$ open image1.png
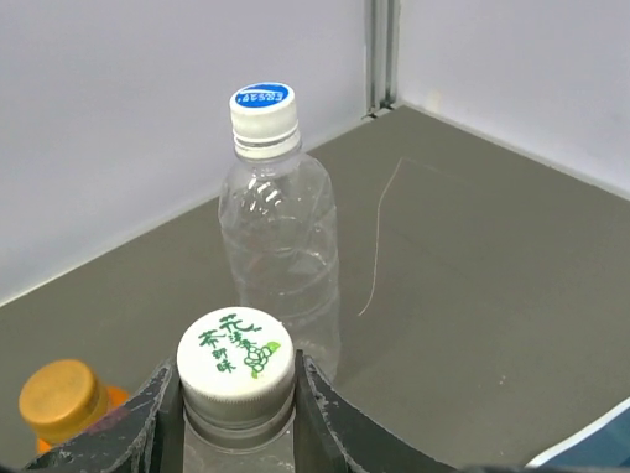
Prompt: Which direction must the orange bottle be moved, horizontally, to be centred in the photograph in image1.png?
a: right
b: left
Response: a

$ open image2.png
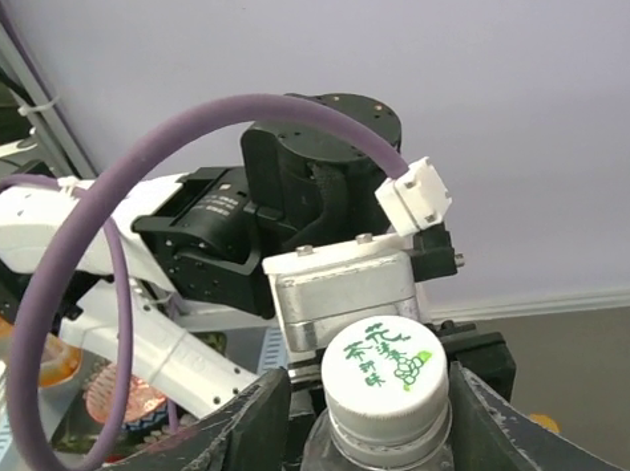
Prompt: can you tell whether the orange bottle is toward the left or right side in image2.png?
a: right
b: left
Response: b

